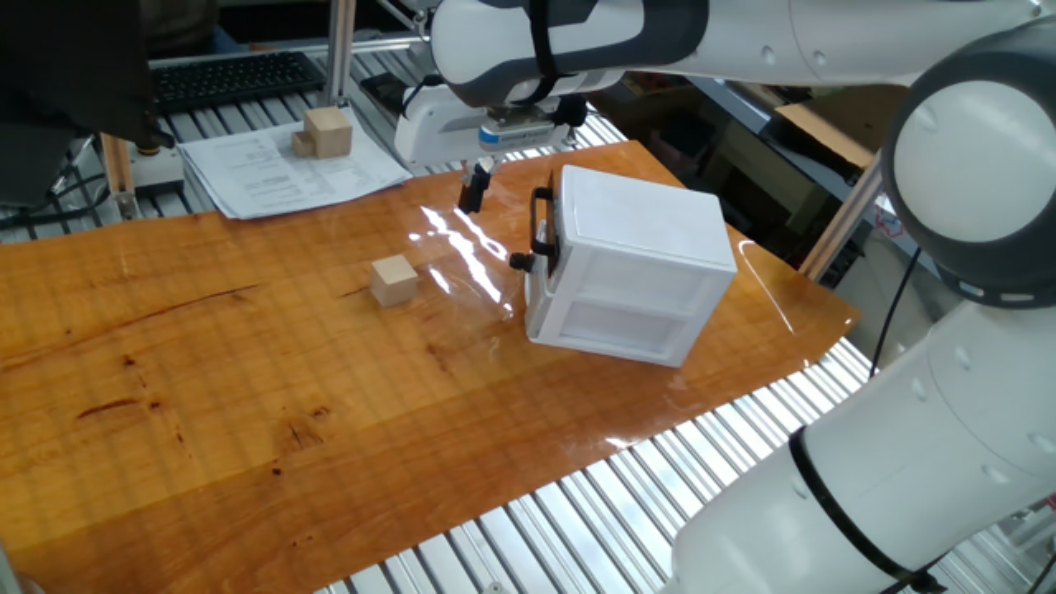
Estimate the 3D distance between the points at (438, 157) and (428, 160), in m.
0.01
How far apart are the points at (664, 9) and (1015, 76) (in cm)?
20.9
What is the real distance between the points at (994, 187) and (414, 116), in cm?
53.6
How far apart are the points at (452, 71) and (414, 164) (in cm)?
18.3
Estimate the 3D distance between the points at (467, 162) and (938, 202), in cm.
55.1
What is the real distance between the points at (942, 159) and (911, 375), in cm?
15.9
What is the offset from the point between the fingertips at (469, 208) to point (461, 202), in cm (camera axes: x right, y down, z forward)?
-0.9, -0.6, -1.0
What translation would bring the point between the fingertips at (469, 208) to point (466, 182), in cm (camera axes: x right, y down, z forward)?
-0.1, -2.5, -4.0
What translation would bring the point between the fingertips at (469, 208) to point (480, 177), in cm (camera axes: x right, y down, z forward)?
1.6, -3.0, -4.1
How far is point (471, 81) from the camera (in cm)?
58.4
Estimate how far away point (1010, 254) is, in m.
0.32
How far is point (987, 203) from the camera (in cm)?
30.8
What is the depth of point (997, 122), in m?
0.30
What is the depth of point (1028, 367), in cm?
36.6
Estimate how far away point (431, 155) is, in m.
0.76
